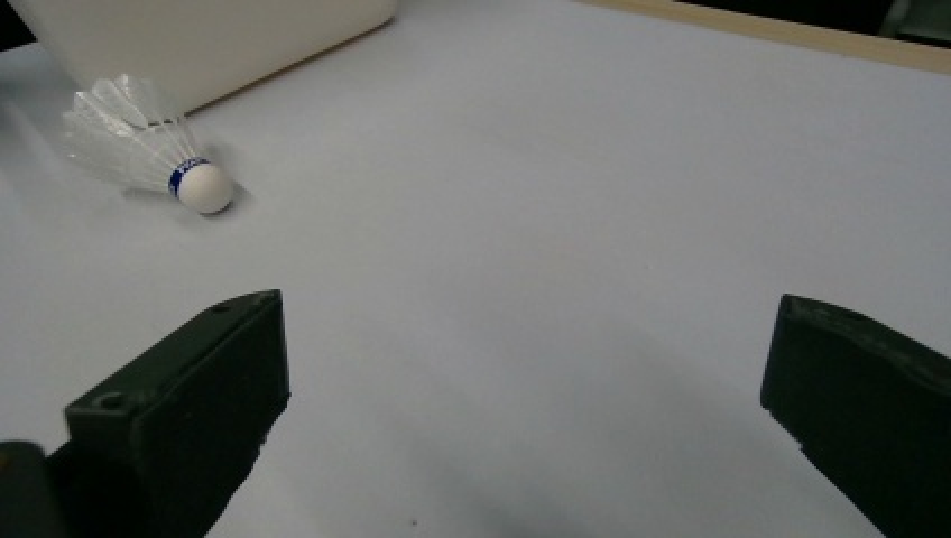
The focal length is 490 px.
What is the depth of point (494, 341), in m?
0.183
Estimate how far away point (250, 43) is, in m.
0.339
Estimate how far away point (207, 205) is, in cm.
24.9
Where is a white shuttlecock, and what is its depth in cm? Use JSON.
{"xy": [131, 140], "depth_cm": 24.4}
